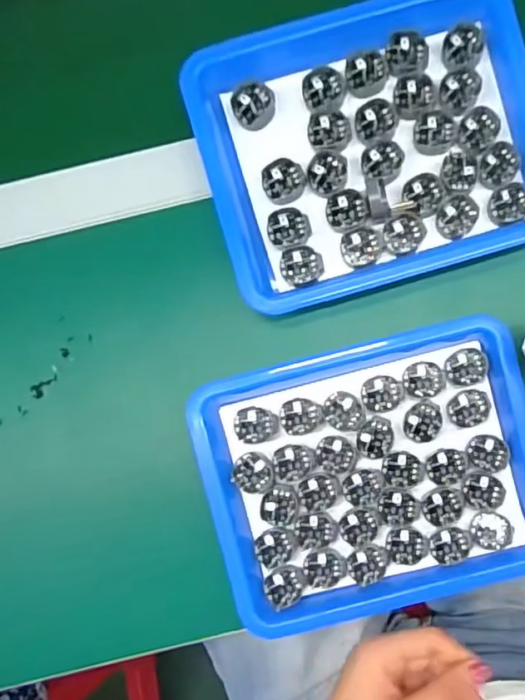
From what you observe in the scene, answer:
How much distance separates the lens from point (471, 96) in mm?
370

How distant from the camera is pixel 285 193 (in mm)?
392

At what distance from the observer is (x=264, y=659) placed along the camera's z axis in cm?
45.2

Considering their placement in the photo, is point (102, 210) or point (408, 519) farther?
point (102, 210)

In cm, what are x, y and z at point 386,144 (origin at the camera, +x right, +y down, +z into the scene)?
(8.9, -13.5, 38.1)

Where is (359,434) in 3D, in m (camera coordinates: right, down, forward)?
(0.069, 0.059, 0.367)

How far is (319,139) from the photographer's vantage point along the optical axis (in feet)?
1.274

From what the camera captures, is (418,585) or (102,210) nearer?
(418,585)

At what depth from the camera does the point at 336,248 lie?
38.1 centimetres

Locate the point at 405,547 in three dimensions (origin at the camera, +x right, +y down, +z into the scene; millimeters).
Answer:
(100, 135, 353)

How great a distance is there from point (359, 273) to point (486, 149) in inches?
4.61

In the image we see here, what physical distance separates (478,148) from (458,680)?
0.336 metres

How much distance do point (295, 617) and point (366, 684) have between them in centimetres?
7.3

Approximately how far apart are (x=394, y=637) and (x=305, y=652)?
0.543 feet

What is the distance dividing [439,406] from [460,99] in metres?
0.205

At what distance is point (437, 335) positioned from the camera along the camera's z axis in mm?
372

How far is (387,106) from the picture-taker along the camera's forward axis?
382 mm

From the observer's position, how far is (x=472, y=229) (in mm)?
367

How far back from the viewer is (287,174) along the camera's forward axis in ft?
1.283

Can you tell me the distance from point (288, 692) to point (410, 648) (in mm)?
183
